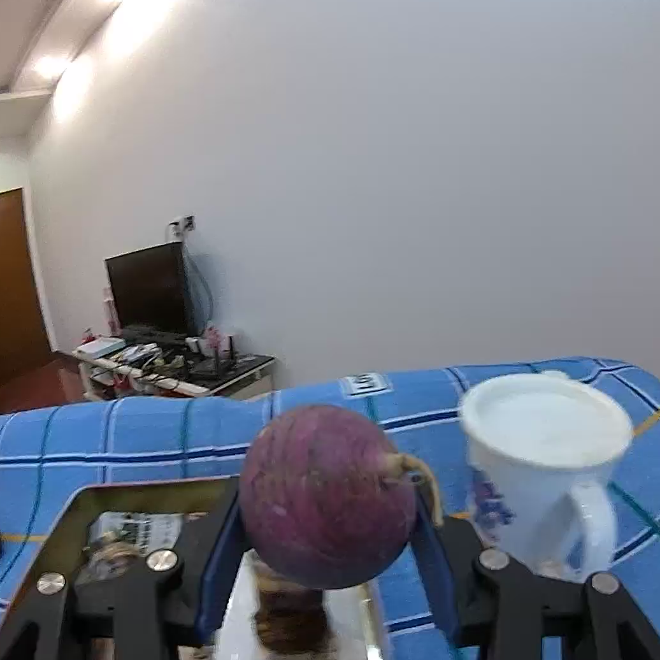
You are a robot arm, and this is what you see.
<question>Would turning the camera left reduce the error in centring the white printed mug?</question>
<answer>No.</answer>
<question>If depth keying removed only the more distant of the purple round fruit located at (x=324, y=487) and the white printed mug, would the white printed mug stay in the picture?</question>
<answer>No.</answer>
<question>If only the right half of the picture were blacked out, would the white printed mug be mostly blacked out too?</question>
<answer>Yes.</answer>
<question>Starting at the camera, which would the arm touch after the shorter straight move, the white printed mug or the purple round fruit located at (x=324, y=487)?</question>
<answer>The purple round fruit.</answer>
